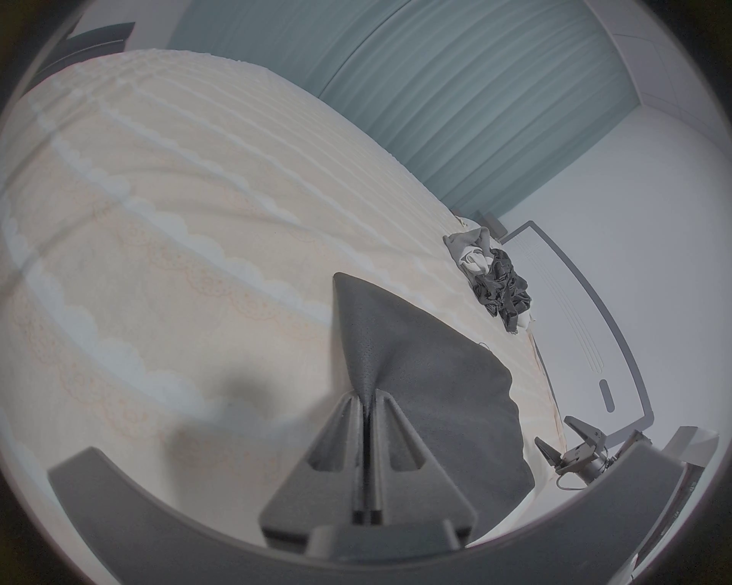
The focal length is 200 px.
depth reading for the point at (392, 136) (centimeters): 115.5
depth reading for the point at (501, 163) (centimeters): 116.1
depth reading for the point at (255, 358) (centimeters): 9.0
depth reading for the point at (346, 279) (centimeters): 15.4
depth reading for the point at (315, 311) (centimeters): 13.0
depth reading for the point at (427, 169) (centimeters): 130.0
